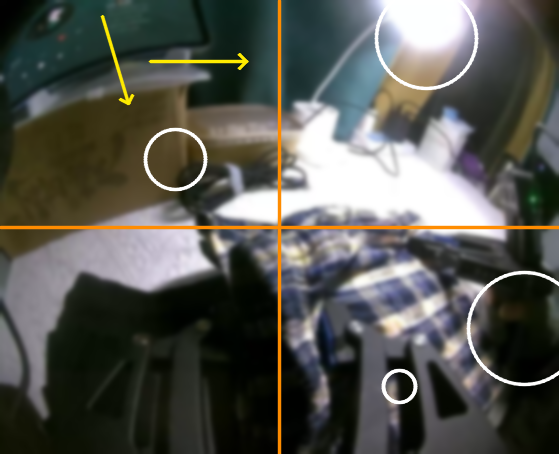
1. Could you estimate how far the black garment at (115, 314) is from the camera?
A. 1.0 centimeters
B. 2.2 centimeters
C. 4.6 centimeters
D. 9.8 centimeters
D.
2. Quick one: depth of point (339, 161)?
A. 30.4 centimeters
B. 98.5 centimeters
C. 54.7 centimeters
A.
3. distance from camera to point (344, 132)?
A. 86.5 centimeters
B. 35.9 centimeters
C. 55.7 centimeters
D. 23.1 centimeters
B.
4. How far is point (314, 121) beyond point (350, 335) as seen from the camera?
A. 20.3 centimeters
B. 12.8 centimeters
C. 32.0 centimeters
A.
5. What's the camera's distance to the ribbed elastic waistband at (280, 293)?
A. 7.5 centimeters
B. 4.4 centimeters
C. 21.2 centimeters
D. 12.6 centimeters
A.
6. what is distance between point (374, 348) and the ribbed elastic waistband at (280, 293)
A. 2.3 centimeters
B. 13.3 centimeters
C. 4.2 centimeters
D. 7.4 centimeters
C.
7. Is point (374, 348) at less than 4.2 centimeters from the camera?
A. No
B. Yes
A.
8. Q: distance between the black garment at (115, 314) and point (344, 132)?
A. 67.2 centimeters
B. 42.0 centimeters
B.
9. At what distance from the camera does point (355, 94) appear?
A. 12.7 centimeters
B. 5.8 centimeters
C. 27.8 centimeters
C.
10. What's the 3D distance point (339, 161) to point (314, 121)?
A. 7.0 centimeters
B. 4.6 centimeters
A.
